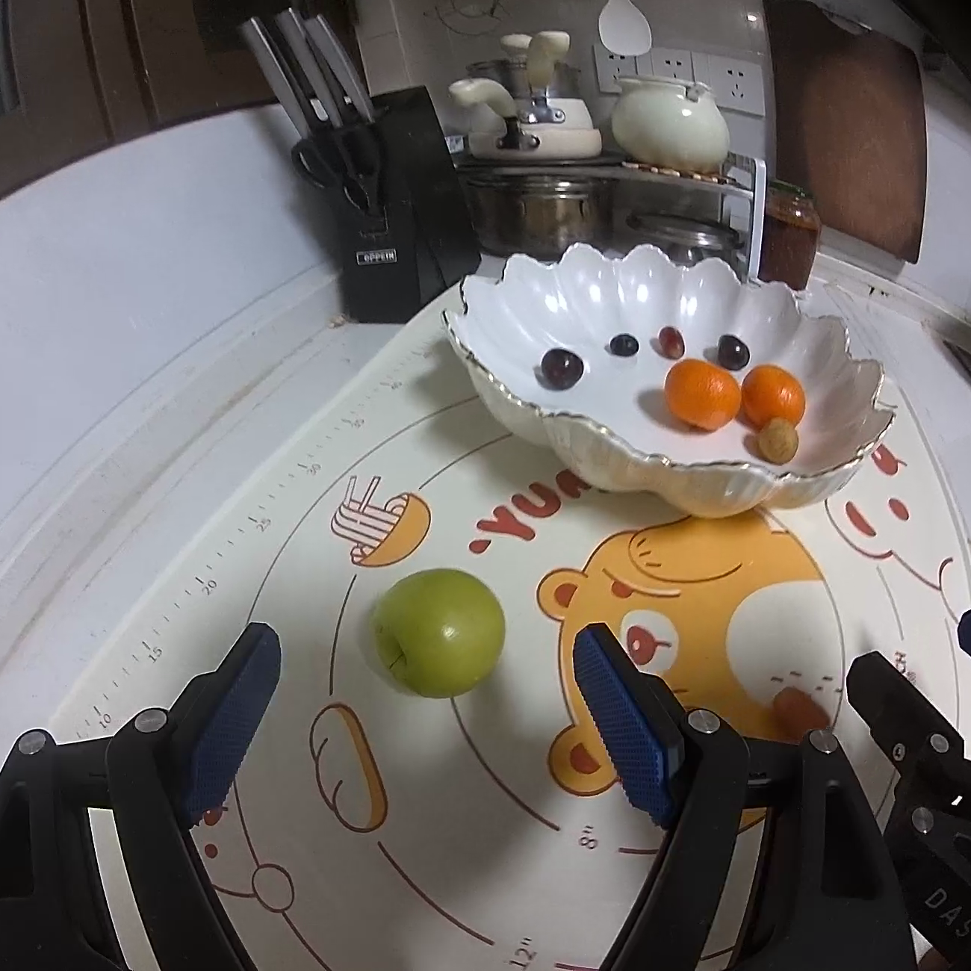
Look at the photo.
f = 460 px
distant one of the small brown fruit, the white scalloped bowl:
the small brown fruit
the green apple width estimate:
4.8 centimeters
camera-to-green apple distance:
14.9 centimeters
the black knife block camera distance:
35.4 centimeters
